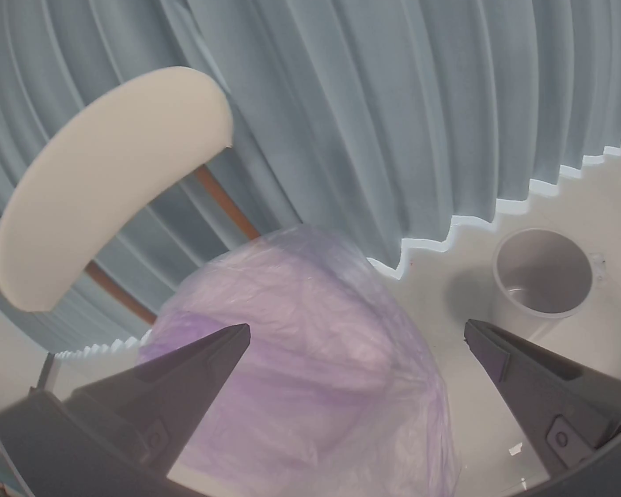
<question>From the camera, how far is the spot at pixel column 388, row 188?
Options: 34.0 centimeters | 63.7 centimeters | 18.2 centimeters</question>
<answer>63.7 centimeters</answer>
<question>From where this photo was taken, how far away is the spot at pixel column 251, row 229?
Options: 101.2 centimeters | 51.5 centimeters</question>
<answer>51.5 centimeters</answer>
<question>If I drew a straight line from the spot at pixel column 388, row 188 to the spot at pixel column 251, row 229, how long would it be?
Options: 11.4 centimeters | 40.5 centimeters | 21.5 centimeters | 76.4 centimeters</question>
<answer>40.5 centimeters</answer>
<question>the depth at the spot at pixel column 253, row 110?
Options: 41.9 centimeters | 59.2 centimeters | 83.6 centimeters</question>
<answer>41.9 centimeters</answer>
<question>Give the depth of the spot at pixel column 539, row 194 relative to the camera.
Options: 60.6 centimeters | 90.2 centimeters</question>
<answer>60.6 centimeters</answer>
